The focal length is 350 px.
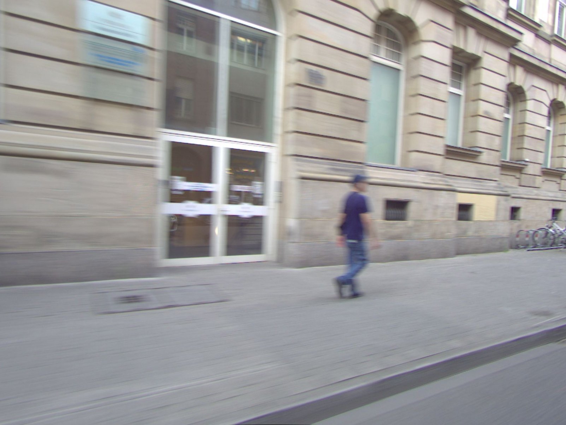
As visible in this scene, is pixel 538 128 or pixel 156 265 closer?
pixel 156 265

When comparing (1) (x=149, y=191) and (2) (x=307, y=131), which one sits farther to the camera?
(2) (x=307, y=131)

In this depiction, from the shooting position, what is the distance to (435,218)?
30.5 ft

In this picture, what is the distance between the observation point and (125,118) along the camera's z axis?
542 cm

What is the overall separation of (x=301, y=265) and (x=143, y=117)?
3868mm

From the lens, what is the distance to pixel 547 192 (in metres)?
14.6

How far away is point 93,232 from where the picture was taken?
16.5 ft

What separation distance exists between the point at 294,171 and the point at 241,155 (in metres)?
4.72

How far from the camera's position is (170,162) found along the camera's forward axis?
12.2 metres

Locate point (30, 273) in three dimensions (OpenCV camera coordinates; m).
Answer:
(-3.44, 0.80, 4.65)

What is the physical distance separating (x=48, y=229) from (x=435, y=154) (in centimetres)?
894

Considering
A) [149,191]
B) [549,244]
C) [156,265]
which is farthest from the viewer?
[549,244]

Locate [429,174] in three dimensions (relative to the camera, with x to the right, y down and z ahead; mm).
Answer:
(3841, -956, 9271)

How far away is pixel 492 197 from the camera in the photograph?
11131mm

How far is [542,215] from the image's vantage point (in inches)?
566

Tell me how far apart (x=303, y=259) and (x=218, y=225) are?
6.04 ft

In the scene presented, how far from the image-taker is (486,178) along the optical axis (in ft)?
37.3

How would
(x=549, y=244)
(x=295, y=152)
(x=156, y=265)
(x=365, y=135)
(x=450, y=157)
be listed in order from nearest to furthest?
(x=156, y=265) → (x=295, y=152) → (x=365, y=135) → (x=450, y=157) → (x=549, y=244)

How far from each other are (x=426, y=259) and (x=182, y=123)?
6365mm

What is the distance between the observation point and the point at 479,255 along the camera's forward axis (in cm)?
955

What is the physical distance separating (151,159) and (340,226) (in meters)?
3.08

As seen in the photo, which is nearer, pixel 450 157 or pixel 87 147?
pixel 87 147

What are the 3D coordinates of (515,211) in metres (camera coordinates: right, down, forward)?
(8.76, -0.04, 13.35)
